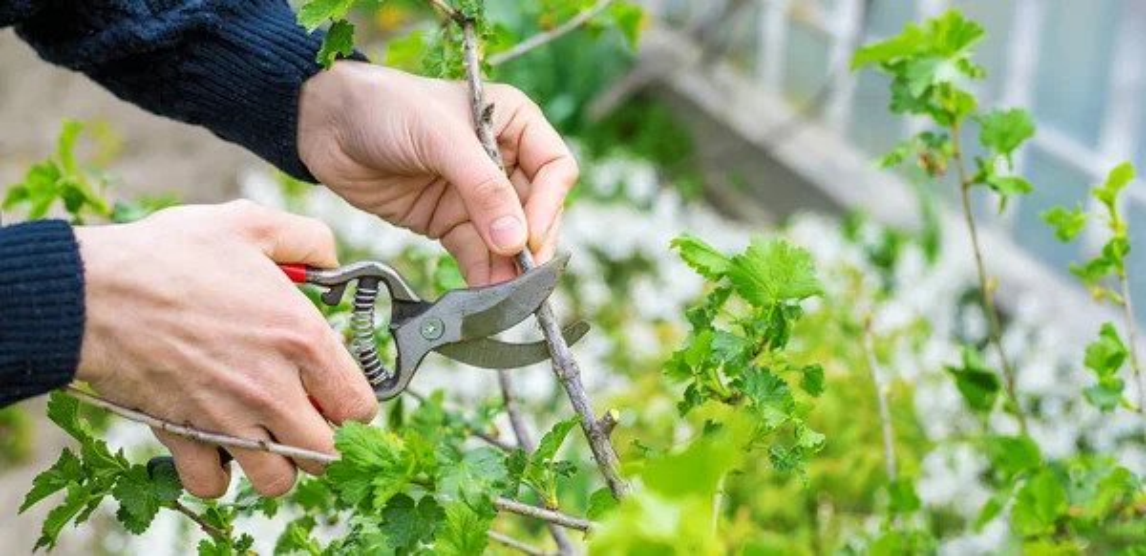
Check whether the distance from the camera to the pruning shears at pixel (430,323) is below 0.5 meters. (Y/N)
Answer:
N.
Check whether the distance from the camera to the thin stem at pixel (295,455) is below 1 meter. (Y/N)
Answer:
Y.
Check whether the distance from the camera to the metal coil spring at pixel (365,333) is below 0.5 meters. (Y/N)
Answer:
N.
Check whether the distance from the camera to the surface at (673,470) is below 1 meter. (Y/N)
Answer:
Y.
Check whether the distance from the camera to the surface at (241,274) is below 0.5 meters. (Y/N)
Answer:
N.
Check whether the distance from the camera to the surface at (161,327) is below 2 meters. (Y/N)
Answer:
Y.
